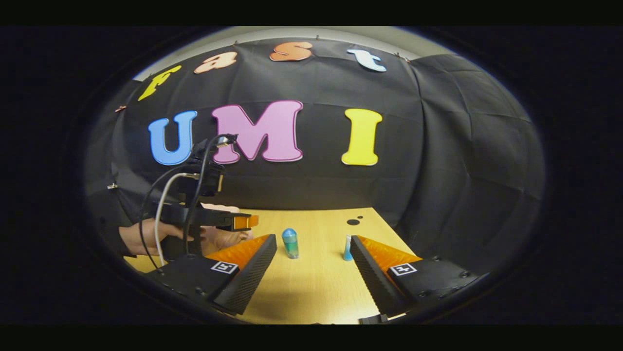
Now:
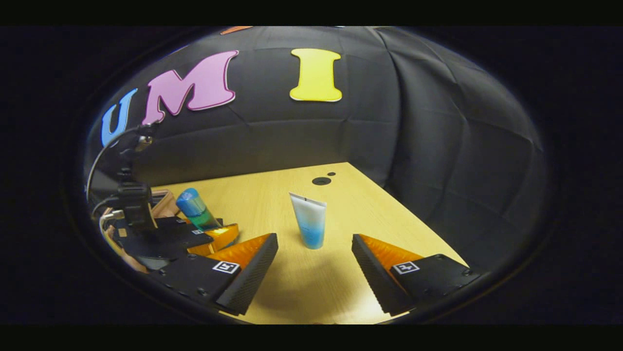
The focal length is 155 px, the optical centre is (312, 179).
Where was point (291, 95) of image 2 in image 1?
[342, 160]
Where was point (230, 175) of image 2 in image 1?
[285, 209]
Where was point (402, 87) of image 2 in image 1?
[423, 147]
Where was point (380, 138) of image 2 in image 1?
[400, 190]
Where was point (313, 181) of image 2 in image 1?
[347, 222]
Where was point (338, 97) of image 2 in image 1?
[375, 161]
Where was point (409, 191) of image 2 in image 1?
[416, 231]
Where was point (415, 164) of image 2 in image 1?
[424, 211]
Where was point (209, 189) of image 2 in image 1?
[269, 221]
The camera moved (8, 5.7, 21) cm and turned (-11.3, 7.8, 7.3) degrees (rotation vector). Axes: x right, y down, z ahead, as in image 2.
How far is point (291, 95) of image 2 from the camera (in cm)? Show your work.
Match in image 1: (342, 160)
Lens distortion: too large to triangulate
Depth ≈ 39.9 cm
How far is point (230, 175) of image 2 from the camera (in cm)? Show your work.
Match in image 1: (285, 209)
Lens distortion: too large to triangulate
Depth ≈ 49.4 cm
